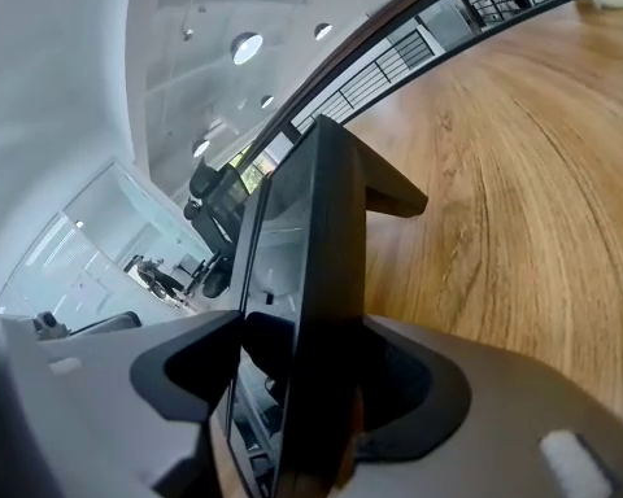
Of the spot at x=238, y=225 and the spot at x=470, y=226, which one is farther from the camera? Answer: the spot at x=238, y=225
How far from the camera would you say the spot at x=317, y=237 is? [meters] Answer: 0.08 m
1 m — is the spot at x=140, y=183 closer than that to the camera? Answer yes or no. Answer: no
